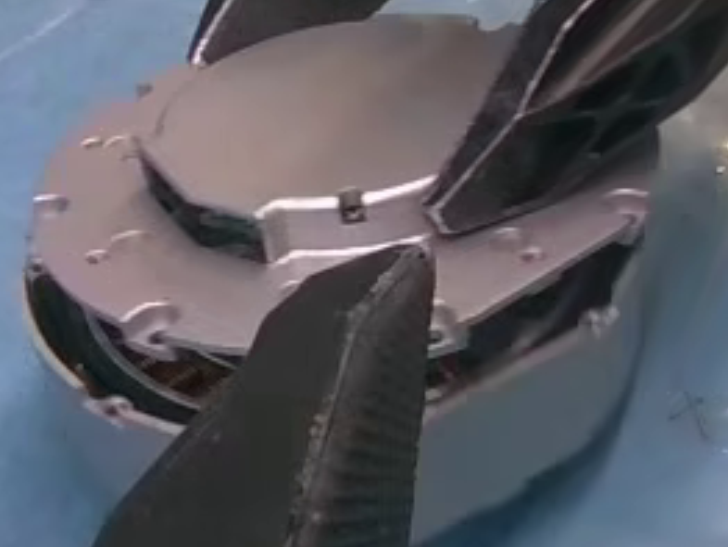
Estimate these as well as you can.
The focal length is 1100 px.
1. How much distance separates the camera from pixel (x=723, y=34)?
0.138 meters
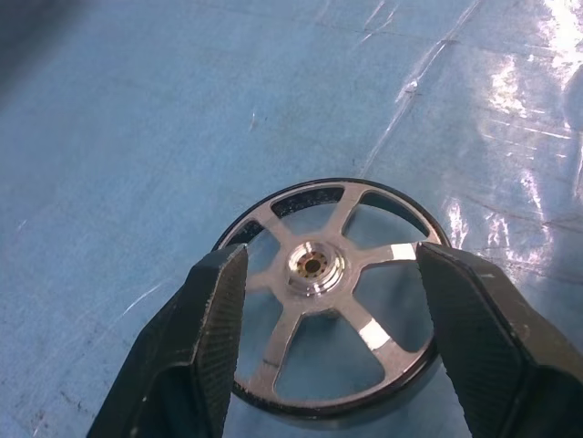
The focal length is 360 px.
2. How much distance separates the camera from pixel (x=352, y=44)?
0.191 meters
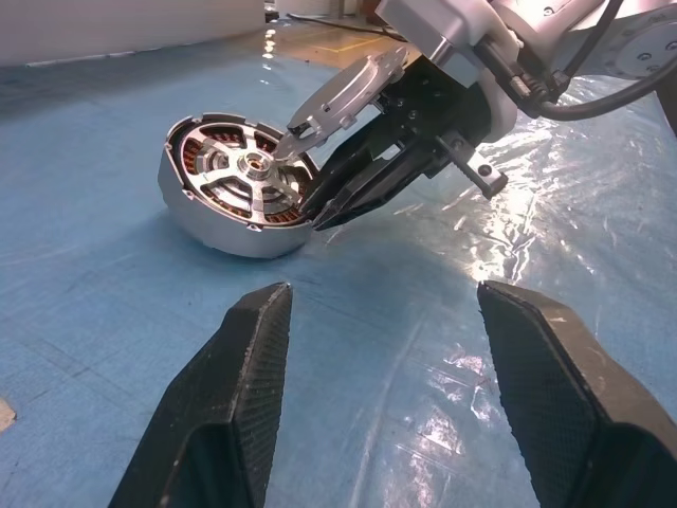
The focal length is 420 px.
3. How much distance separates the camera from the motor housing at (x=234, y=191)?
0.220 meters
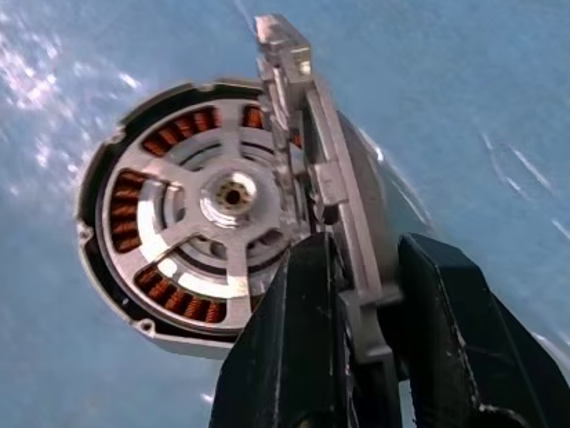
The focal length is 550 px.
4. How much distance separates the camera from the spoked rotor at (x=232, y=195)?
0.152 meters
